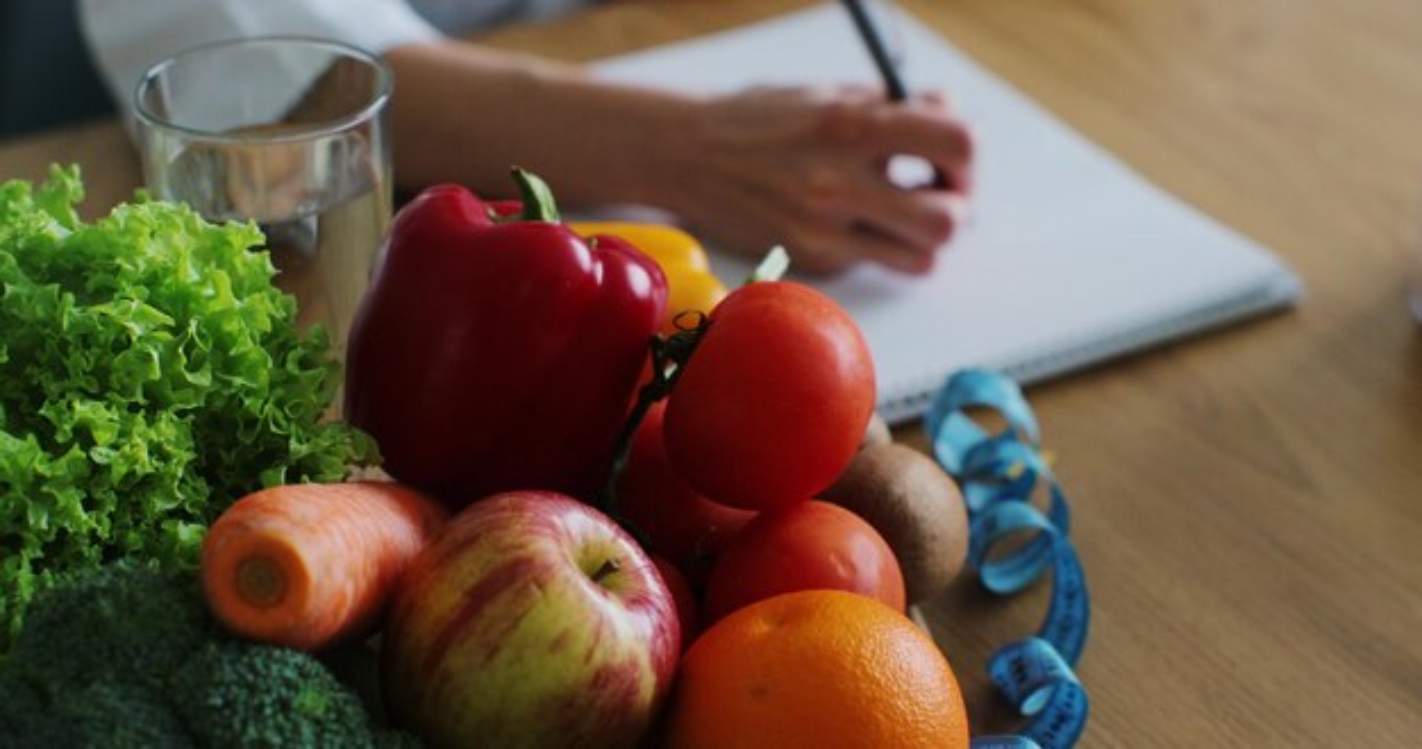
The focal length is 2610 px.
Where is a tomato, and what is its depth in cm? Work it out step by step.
Position in the image: (771, 398)
Opposite edges: (718, 500), (823, 293)
Size in pixels = sqrt((823 - 718)**2 + (500 - 293)**2) = 232 px
Real size ~ 6.5 cm
Distance from the camera = focal length * real size / size in pixels = 2610 * 6.5 / 232 = 73.1 cm
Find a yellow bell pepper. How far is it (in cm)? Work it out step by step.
Position in the image: (671, 262)
Opposite edges: (589, 221), (718, 300)
Size in pixels = sqrt((718 - 589)**2 + (300 - 221)**2) = 151 px
Real size ~ 5.0 cm
Distance from the camera = focal length * real size / size in pixels = 2610 * 5.0 / 151 = 86.4 cm
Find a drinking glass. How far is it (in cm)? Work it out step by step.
Position in the image: (280, 157)
Opposite edges: (191, 48), (369, 275)
Size in pixels = sqrt((369 - 191)**2 + (275 - 48)**2) = 288 px
Real size ~ 9.5 cm
Distance from the camera = focal length * real size / size in pixels = 2610 * 9.5 / 288 = 86.1 cm
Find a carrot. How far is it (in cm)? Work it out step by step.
Position in the image: (312, 559)
Opposite edges: (207, 595), (444, 514)
Size in pixels = sqrt((444 - 207)**2 + (595 - 514)**2) = 250 px
Real size ~ 6.2 cm
Distance from the camera = focal length * real size / size in pixels = 2610 * 6.2 / 250 = 64.7 cm
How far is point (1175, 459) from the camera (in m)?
0.911
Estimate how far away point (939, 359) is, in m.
0.957
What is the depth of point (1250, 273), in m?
1.007
